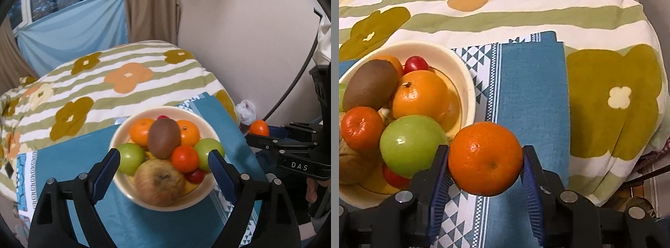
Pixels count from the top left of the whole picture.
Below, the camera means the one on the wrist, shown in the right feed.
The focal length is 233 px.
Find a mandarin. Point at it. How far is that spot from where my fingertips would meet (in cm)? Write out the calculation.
Where the fingertips would meet: at (485, 158), depth ≈ 12.9 cm
Mandarin: at (485, 158), depth ≈ 10.2 cm
Ahead = object depth − fingertip depth = 10.2 − 12.9 = -2.7 cm
Right of the fingertips ≈ 0.0 cm
Down from the fingertips ≈ -0.7 cm
Total distance = √(ahead² + right² + down²) = √((-2.7)² + 0.0² + (-0.7)²) = 2.8 cm
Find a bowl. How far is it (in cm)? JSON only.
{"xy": [464, 77], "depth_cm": 22.6}
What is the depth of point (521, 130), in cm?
21.6
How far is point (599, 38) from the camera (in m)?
0.472
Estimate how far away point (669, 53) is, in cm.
60.0
